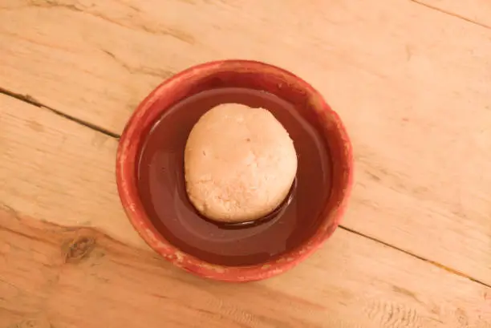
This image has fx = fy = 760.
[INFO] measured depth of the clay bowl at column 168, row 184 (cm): 35.1
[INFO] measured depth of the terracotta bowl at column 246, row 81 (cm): 35.5
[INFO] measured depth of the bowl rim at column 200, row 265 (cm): 31.6
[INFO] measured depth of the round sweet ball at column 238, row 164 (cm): 32.9
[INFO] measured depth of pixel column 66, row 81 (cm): 38.6
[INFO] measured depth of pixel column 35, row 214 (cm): 36.4
